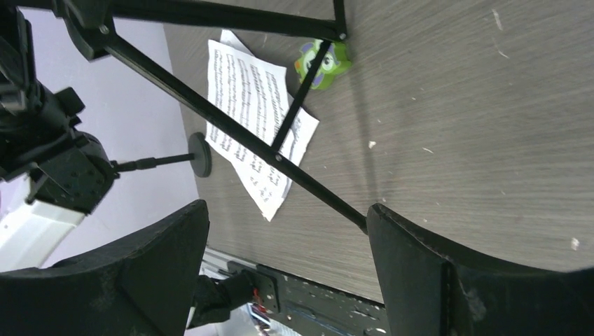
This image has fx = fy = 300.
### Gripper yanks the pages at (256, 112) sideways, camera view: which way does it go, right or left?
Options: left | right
right

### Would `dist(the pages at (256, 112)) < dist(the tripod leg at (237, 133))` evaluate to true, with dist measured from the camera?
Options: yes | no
no

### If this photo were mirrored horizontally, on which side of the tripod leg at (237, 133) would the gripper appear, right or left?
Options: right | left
left

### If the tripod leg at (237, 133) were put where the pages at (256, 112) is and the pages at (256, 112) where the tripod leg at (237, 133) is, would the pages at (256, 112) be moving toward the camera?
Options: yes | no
yes

